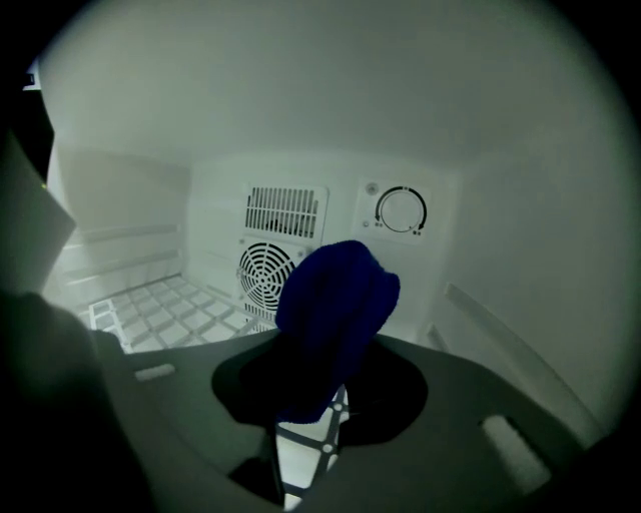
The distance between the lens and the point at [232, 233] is 17.2 cm.
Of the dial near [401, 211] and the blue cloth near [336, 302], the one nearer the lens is the blue cloth.
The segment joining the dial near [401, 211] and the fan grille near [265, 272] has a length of 14.8 cm.
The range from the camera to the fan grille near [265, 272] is 16.0 cm.
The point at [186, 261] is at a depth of 20.3 cm.
